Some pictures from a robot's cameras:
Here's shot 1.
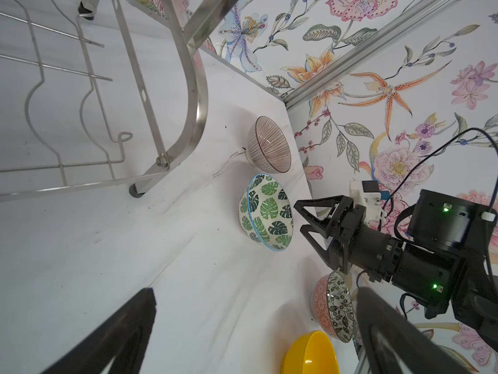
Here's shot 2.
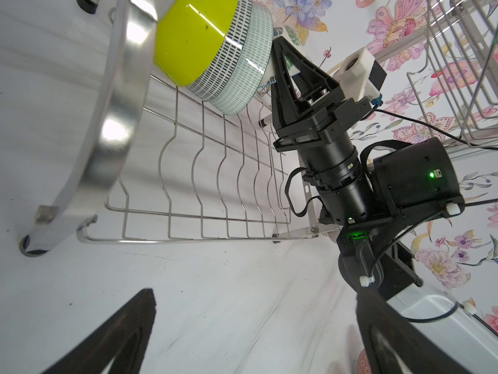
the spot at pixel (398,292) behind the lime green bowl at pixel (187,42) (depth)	5 cm
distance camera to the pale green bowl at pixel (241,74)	20 cm
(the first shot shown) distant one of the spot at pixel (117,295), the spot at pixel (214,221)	the spot at pixel (214,221)
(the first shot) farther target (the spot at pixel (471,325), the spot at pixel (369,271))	the spot at pixel (369,271)
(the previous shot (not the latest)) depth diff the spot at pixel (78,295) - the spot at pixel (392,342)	12 cm
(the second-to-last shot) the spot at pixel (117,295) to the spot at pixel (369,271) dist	30 cm
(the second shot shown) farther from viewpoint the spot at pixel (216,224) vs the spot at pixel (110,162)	the spot at pixel (216,224)
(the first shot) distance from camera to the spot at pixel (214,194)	34 cm
